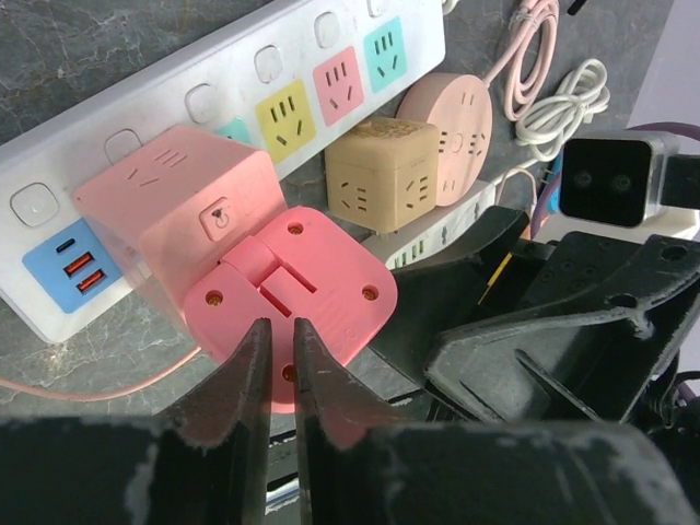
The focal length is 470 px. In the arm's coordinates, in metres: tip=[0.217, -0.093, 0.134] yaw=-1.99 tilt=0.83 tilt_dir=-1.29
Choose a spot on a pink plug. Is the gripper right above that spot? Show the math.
Pink plug: at (298, 272)
Spot straight below the gripper: (248, 303)
Error right in the picture ≈ 0.017 m
Error up in the picture ≈ 0.009 m
Picture right, in the arm's axes = (cos(yaw), sin(yaw)) = (cos(-1.99), sin(-1.99)) = (-0.407, -0.913)
Picture up, in the arm's axes = (-sin(yaw), cos(yaw)) = (0.913, -0.407)
Move = error right · picture right + error up · picture up = 0.017 · (-0.407, -0.913) + 0.009 · (0.913, -0.407) = (0.001, -0.019) m
Target = tip + move = (0.217, -0.093) + (0.001, -0.019) = (0.218, -0.112) m
Distance to move = √(0.001² + (-0.019)²) = 0.019 m
Lined up (within 0.02 m)? 0.019 < 0.02, so yes
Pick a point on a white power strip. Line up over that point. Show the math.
White power strip: at (275, 82)
Spot straight below the gripper: (248, 303)
Error right in the picture ≈ 0.076 m
Error up in the picture ≈ 0.069 m
Picture right, in the arm's axes = (cos(yaw), sin(yaw)) = (cos(-1.99), sin(-1.99)) = (-0.407, -0.913)
Picture up, in the arm's axes = (-sin(yaw), cos(yaw)) = (0.913, -0.407)
Move = error right · picture right + error up · picture up = 0.076 · (-0.407, -0.913) + 0.069 · (0.913, -0.407) = (0.032, -0.097) m
Target = tip + move = (0.217, -0.093) + (0.032, -0.097) = (0.249, -0.190) m
Distance to move = √(0.032² + (-0.097)²) = 0.102 m
Already lined up (within 0.02 m)? 0.102 ≥ 0.02, so no
